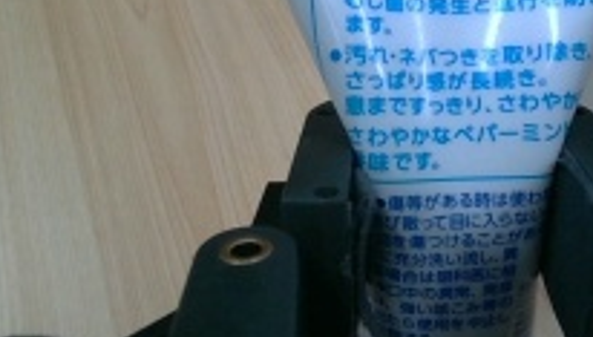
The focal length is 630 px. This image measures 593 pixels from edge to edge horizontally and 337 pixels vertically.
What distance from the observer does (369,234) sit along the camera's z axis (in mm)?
87

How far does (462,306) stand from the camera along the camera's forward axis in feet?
0.286

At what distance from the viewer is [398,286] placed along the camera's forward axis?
8.8 cm

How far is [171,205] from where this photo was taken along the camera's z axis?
25.7 cm

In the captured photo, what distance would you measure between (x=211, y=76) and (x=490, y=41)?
8.92 inches

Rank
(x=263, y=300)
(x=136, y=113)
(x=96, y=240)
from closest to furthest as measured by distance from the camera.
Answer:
(x=263, y=300), (x=96, y=240), (x=136, y=113)

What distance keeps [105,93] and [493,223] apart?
23.7cm

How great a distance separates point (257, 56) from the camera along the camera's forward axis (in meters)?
0.299

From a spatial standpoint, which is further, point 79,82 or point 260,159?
point 79,82

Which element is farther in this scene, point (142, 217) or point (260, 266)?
point (142, 217)

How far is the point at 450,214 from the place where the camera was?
3.26 inches

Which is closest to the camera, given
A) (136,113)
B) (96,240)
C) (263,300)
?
(263,300)

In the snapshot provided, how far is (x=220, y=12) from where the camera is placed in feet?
1.029

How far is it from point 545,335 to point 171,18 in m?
0.221

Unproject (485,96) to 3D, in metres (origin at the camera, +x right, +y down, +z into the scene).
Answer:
(0.024, -0.009, 0.078)

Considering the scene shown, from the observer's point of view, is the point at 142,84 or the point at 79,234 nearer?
the point at 79,234

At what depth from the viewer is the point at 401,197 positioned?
83mm

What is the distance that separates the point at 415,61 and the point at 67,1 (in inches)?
11.11

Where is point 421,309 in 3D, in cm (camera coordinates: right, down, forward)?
(1.8, 2.0, 8.8)

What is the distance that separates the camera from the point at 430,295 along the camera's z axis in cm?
8.7

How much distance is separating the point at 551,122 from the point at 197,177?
0.199 meters

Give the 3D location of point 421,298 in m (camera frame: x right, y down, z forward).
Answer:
(0.018, 0.018, 0.088)
